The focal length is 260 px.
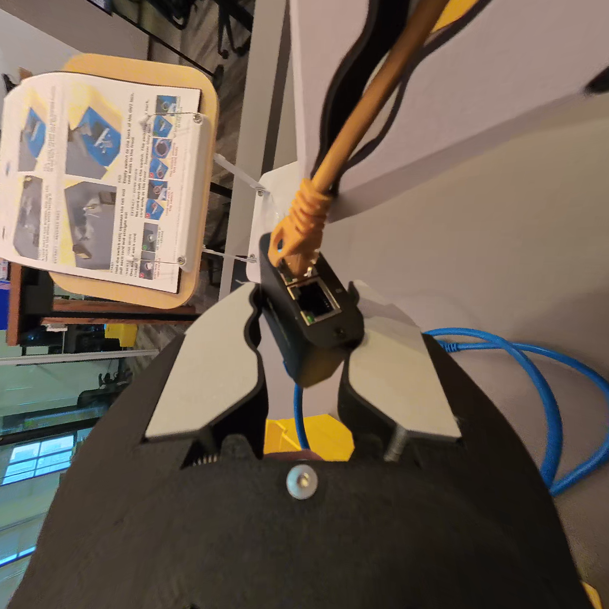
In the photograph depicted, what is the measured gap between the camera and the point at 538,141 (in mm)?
216

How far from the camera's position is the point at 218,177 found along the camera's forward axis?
2530 millimetres

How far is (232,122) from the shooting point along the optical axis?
7.750ft

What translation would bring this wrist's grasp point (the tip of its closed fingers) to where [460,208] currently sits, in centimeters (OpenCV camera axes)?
(15.8, -8.6, 11.5)

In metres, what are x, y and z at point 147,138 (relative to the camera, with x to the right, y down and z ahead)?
(-0.224, -0.236, 0.364)

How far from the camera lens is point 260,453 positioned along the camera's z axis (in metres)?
0.223

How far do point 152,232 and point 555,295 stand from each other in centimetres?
46.6

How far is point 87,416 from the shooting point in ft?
15.251

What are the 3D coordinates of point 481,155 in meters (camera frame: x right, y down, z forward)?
(0.171, -0.144, 0.246)

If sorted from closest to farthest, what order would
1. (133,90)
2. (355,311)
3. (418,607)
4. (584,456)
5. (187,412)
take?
1. (418,607)
2. (187,412)
3. (355,311)
4. (584,456)
5. (133,90)

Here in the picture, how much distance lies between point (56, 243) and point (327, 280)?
1.614 ft

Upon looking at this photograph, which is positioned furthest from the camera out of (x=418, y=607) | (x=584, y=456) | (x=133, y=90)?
(x=133, y=90)

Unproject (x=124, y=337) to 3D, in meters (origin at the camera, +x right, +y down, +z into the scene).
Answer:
(-3.495, 0.642, 4.952)

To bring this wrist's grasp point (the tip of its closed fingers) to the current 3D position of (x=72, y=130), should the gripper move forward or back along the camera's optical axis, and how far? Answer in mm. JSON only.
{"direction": "forward", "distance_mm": 227}

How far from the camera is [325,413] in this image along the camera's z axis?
38.0cm

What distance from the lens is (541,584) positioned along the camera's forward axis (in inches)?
1.54

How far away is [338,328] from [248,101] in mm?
746

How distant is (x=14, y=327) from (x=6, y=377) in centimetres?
420.8

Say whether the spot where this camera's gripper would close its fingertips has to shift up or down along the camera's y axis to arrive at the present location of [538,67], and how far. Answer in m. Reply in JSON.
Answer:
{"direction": "up", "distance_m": 0.025}

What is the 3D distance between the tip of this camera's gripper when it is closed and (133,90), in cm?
43.6

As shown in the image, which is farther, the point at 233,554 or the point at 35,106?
the point at 35,106

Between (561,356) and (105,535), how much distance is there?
0.274 metres

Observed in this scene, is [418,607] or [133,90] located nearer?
[418,607]

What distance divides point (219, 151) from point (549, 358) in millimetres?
3018

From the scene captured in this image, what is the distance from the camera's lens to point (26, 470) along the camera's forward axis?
4.560 metres

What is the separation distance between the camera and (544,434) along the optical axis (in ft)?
0.669
